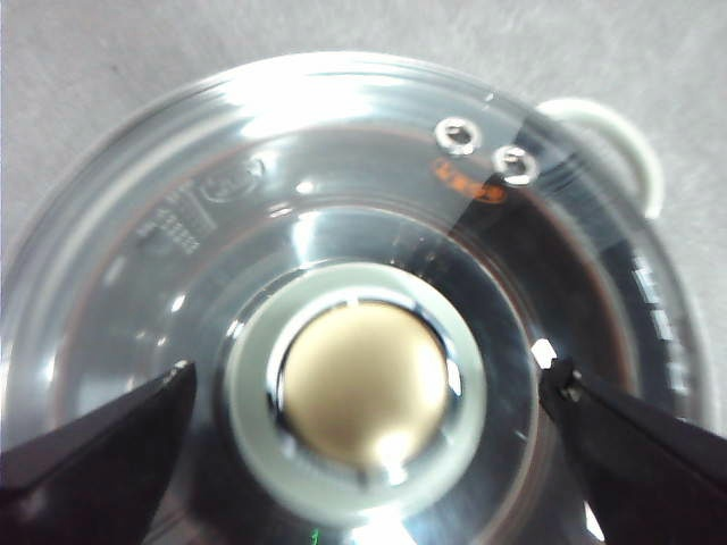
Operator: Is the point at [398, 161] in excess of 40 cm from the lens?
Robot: no
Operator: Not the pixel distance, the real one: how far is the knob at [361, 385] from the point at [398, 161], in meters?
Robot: My estimate is 0.126 m.
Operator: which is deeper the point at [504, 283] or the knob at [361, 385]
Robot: The point at [504, 283], I'd say.
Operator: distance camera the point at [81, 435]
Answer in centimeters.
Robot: 9.2 cm.
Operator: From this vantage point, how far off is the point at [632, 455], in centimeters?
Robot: 9.8 cm from the camera.
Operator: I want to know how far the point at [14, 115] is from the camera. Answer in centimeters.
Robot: It's about 33.6 cm away.
